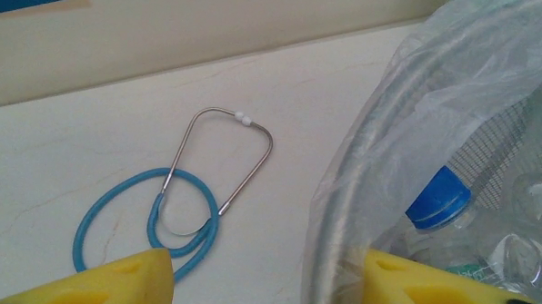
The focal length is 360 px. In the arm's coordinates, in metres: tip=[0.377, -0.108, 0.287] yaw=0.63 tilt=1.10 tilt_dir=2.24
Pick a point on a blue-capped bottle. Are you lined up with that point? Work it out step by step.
Blue-capped bottle: at (437, 202)
Where the gripper would land if lowered straight down: below the picture
Gap right in the picture ≈ 0.080 m
Gap up in the picture ≈ 0.045 m
Picture right, in the arm's axes = (cos(yaw), sin(yaw)) = (cos(0.63), sin(0.63)) = (0.808, 0.589)
Picture up, in the arm's axes = (-sin(yaw), cos(yaw)) = (-0.589, 0.808)
Move = gap right × picture right + gap up × picture up = 0.080 × (0.808, 0.589) + 0.045 × (-0.589, 0.808) = (0.038, 0.083) m
Target = tip + move = (0.377, -0.108) + (0.038, 0.083) = (0.415, -0.025) m
Length of the move = √(0.038² + 0.083²) = 0.091 m
Lined up (within 0.02 m)? 0.091 ≥ 0.02, so no
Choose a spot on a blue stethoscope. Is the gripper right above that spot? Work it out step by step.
Blue stethoscope: at (215, 222)
Where the gripper would land if lowered straight down: below the picture
Gap right in the picture ≈ -0.064 m
Gap up in the picture ≈ 0.125 m
Picture right, in the arm's axes = (cos(yaw), sin(yaw)) = (cos(0.63), sin(0.63)) = (0.808, 0.589)
Picture up, in the arm's axes = (-sin(yaw), cos(yaw)) = (-0.589, 0.808)
Move = gap right × picture right + gap up × picture up = -0.064 × (0.808, 0.589) + 0.125 × (-0.589, 0.808) = (-0.125, 0.063) m
Target = tip + move = (0.377, -0.108) + (-0.125, 0.063) = (0.252, -0.045) m
Length of the move = √((-0.125)² + 0.063²) = 0.140 m
Lined up (within 0.02 m)? 0.140 ≥ 0.02, so no
